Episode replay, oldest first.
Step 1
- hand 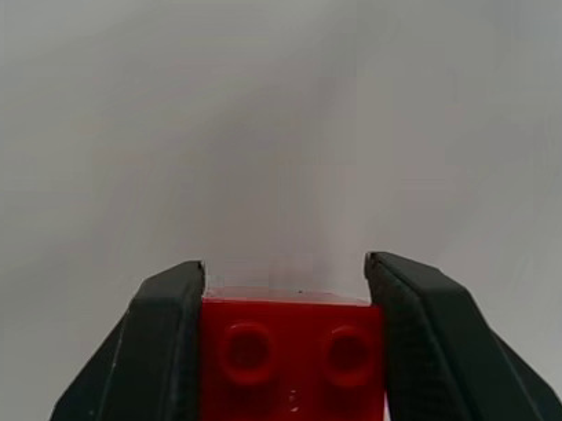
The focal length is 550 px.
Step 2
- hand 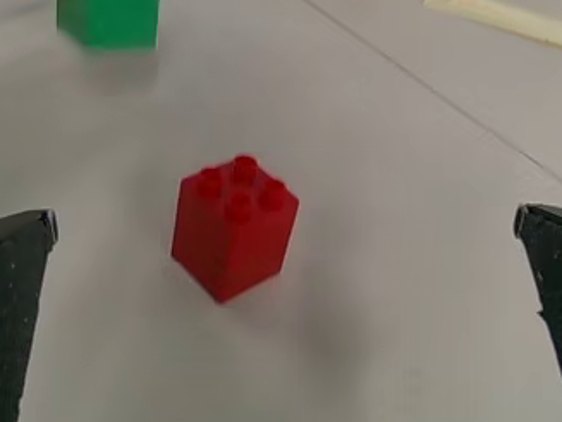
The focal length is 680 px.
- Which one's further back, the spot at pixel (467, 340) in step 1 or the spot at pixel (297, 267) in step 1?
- The spot at pixel (297, 267) in step 1.
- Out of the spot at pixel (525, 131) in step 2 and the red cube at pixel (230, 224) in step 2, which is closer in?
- The red cube at pixel (230, 224) in step 2.
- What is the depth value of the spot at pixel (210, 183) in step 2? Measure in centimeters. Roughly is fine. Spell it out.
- Twenty-four centimetres.
